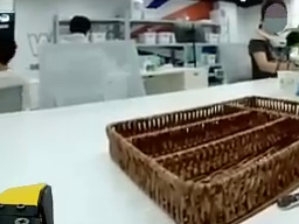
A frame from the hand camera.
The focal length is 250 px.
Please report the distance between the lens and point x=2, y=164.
Roughly 359 millimetres.
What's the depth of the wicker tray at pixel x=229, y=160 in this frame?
Roughly 305 millimetres.
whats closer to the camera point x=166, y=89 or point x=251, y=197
Point x=251, y=197.
